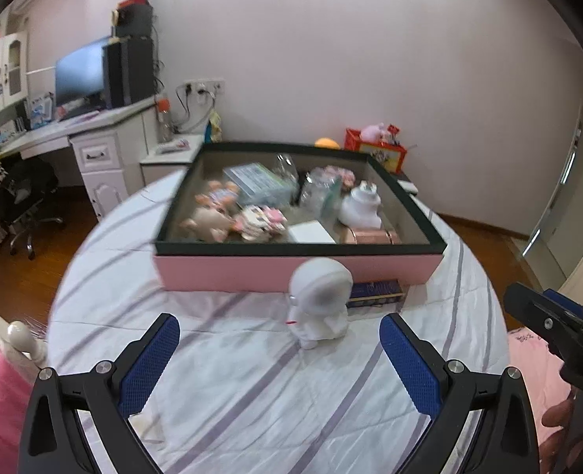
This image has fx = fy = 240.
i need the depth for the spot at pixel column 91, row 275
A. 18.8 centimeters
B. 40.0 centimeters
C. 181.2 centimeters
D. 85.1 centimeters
A
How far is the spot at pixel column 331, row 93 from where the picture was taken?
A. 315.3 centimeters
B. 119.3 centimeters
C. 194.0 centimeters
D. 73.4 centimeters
B
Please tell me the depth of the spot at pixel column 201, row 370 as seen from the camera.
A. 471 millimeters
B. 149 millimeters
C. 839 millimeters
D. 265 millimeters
B
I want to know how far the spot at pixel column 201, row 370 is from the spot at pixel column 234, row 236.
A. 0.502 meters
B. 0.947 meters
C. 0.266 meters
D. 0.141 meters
D
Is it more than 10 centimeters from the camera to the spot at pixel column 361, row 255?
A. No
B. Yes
B
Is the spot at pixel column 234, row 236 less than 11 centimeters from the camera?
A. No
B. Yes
A
